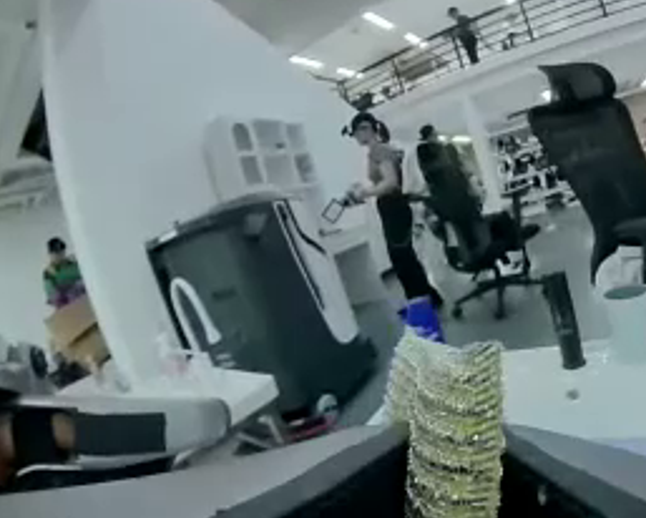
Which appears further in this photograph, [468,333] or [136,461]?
[468,333]

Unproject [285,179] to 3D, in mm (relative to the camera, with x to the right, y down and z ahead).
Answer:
(-338, -677, 3339)

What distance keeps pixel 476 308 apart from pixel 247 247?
1529 mm

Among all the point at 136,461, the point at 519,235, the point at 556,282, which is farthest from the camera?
the point at 519,235

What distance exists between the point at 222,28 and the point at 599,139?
11.395 ft

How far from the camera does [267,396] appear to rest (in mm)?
1044

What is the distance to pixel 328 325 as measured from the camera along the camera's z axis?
5.982 ft

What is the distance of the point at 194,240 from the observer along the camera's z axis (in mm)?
1648

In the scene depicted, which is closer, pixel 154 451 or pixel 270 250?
pixel 154 451

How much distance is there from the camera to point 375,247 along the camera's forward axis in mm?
3600

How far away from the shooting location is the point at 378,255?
3.60 meters

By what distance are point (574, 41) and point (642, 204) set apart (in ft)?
16.12

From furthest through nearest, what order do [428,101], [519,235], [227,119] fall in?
[428,101] → [227,119] → [519,235]

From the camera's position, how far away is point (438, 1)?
5.20 m

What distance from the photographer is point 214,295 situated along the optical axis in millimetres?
1656

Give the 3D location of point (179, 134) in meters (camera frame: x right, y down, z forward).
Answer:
(-1.078, -0.886, 2.792)

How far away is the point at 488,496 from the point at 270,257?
1.63 meters

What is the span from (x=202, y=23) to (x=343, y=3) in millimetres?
3737

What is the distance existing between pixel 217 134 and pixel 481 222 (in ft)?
7.00

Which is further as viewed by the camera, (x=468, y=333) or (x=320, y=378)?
(x=468, y=333)

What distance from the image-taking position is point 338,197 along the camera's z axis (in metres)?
4.00

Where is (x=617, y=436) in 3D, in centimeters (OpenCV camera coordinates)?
(37.2, 24.9, 37.9)

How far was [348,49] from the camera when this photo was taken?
249.32 inches
